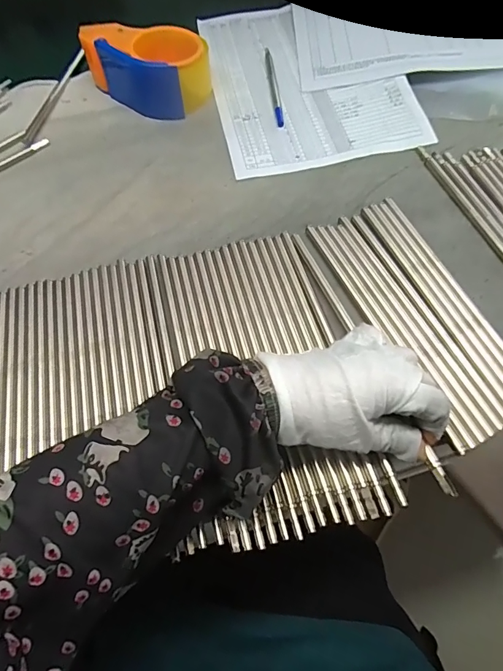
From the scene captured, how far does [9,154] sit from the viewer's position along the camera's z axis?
459 mm

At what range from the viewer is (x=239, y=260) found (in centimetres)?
36.5

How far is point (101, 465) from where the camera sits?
202 millimetres

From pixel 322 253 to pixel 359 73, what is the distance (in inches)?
10.48

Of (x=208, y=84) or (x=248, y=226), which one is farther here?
(x=208, y=84)

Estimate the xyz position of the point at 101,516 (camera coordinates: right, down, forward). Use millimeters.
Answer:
(-70, 85, 197)

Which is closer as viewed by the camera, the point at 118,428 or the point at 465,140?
the point at 118,428

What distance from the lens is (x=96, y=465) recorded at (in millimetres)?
202

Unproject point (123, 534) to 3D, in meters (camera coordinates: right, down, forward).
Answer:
(-0.062, 0.097, 0.205)

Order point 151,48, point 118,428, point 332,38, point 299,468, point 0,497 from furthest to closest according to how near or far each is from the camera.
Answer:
1. point 332,38
2. point 151,48
3. point 299,468
4. point 118,428
5. point 0,497

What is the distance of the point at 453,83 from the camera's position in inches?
18.19

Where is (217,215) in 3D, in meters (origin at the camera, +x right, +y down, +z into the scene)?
(-0.032, -0.114, 0.399)

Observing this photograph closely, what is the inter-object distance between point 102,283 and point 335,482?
249 mm

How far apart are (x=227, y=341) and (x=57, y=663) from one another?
8.38 inches

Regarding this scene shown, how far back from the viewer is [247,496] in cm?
22.9

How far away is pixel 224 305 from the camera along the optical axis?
0.343 m

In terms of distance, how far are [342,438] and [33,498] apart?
6.37 inches

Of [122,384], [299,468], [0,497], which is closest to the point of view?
[0,497]

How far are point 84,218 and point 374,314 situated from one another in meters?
0.284

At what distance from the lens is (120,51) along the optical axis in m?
0.450

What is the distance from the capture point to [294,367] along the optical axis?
0.248 m

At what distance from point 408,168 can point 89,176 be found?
0.322 meters

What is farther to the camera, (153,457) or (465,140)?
(465,140)
